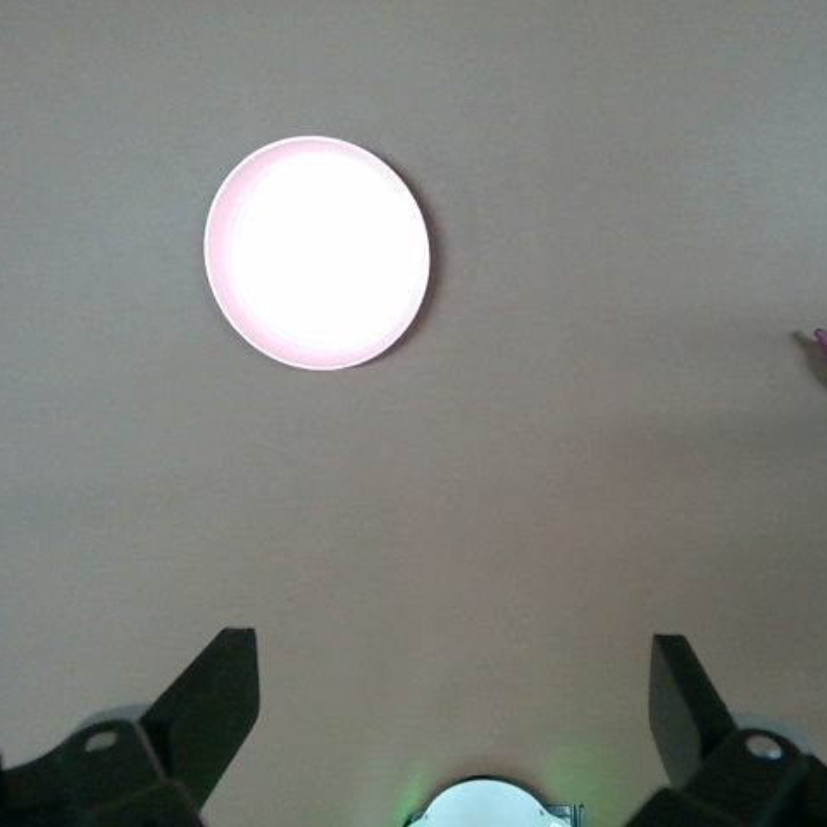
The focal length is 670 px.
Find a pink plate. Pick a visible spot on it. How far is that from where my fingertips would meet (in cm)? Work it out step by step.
Where the fingertips would meet: at (454, 673), depth ≈ 16.4 cm
Pink plate: at (316, 242), depth ≈ 59.3 cm
Ahead = object depth − fingertip depth = 59.3 − 16.4 = 42.9 cm
Right of the fingertips ≈ -15.0 cm
Down from the fingertips ≈ -22.2 cm
Distance = √(ahead² + right² + down²) = √(42.9² + (-15.0)² + (-22.2)²) = 50.6 cm
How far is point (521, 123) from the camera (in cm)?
57.1
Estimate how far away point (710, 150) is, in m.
0.57
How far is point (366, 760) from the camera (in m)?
0.73
